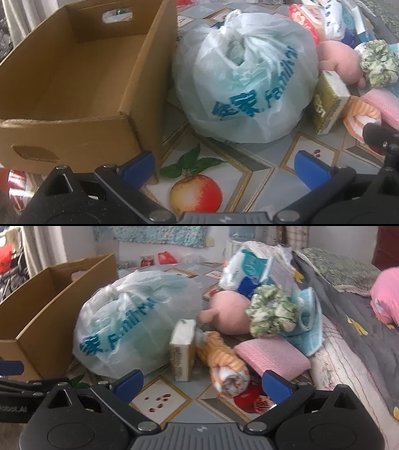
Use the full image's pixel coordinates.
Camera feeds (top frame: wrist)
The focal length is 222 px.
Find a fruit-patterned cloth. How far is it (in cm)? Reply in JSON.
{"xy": [193, 191], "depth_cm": 23.1}
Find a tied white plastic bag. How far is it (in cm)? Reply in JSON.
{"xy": [246, 84], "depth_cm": 23.6}
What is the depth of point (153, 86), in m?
0.236
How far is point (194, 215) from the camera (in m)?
0.062
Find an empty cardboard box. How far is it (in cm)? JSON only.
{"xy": [77, 78], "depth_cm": 36.2}
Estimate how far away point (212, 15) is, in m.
0.574
